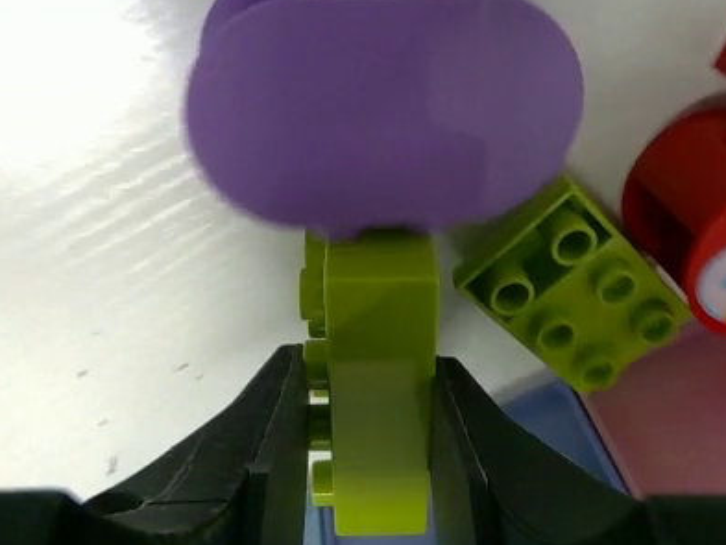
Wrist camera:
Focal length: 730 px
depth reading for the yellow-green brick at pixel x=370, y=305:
12.2 centimetres
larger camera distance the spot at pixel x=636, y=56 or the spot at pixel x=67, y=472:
The spot at pixel x=67, y=472
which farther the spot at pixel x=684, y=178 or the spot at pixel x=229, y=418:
The spot at pixel x=684, y=178
